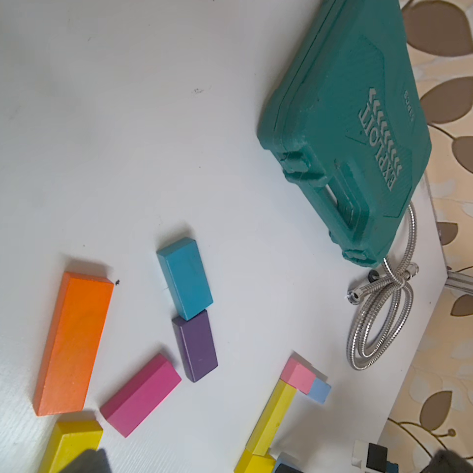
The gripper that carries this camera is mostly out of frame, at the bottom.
[request] Which way must you shift to be aligned with the pink block located at <134, 401>: left or right?
[reply] Left, judging by the image.
[request] teleop check: sideways distance from claw to the small light blue block located at <180, 260>?
[reply] For the small light blue block located at <180, 260>: 72 mm to the left.
[request] if the hand moves 61 mm straight ahead, does it still fall short of the pink block located at <134, 401>
[reply] Yep
